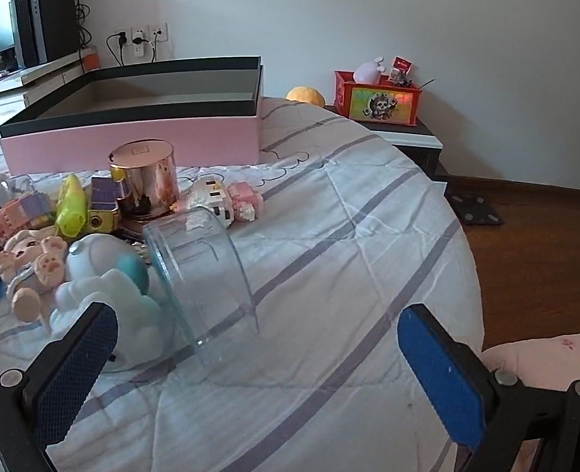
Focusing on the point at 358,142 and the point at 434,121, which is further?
the point at 434,121

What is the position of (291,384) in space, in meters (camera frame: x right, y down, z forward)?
(0.002, 0.063, 0.133)

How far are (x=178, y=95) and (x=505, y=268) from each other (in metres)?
1.341

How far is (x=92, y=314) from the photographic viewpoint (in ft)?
0.299

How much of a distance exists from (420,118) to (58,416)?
1.640m

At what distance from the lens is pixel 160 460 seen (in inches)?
3.92

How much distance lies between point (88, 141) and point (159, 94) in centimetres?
22.6

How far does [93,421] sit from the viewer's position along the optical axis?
107mm

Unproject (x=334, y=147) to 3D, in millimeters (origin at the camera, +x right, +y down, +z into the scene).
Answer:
(43, -83, 310)

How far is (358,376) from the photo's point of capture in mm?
136

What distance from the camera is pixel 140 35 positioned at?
1144 millimetres

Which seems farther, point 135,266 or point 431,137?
point 431,137

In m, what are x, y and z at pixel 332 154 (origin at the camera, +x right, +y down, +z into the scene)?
(0.040, -0.074, 0.299)

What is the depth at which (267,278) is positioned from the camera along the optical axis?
181 millimetres

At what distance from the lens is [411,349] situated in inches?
3.99

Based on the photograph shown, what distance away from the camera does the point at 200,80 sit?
0.438 m

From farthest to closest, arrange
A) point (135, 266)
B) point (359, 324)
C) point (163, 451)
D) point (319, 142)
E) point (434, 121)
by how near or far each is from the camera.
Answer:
point (434, 121) > point (319, 142) > point (359, 324) > point (135, 266) > point (163, 451)

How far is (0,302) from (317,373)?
7.34 inches

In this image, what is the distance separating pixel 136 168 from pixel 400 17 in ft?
4.644

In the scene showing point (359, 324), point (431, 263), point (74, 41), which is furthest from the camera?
point (74, 41)

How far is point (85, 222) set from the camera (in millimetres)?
180

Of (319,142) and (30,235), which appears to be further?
(319,142)

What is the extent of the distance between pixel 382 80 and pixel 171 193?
1259mm
